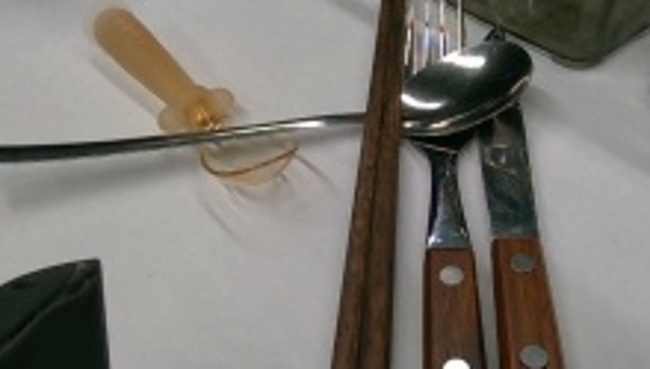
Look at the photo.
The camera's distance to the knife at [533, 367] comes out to 0.137 m.
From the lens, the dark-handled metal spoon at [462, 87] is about 0.202 m away.
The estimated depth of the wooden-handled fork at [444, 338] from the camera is 0.145 m.
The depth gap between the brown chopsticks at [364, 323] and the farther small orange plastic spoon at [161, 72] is 0.083 m.
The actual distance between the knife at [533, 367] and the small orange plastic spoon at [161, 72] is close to 0.166 m.
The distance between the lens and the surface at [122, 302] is 0.175 m.
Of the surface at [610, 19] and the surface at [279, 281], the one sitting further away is the surface at [610, 19].
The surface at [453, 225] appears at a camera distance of 0.174 m.
